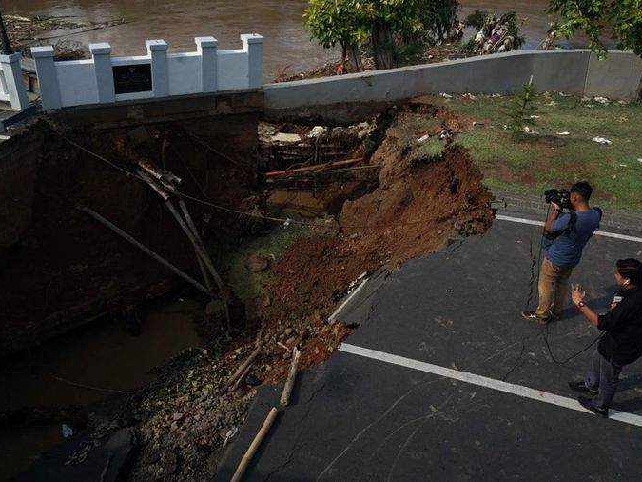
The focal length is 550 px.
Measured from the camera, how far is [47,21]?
87.3ft

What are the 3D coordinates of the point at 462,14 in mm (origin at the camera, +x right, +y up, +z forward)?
(7788, 12436, 30549)

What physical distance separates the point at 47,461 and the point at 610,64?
50.9 feet

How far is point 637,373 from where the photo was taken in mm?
6139

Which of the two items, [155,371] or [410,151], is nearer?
[155,371]

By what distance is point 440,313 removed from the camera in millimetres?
6974

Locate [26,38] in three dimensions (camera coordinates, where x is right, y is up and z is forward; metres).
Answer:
(-12.82, 8.78, 23.50)

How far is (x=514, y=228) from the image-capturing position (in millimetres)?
8632

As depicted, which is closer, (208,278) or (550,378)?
(550,378)

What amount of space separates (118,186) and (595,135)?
393 inches

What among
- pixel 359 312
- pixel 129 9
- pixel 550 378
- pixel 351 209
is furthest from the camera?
pixel 129 9

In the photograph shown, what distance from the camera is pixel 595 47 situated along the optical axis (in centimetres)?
1385

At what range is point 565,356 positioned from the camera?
20.9 feet

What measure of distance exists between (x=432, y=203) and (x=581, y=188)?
12.7 feet

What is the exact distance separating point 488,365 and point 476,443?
1.11 m

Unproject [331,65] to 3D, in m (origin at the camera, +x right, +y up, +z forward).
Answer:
(0.37, 6.38, 20.02)

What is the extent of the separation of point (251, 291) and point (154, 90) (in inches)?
167

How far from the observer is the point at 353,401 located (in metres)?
5.79

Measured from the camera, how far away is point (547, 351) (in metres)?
6.44

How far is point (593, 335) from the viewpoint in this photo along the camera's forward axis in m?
6.68

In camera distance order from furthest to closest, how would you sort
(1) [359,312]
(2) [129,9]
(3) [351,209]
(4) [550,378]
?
(2) [129,9] → (3) [351,209] → (1) [359,312] → (4) [550,378]

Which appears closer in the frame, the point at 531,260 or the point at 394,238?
the point at 531,260

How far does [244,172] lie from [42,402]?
5.99 meters
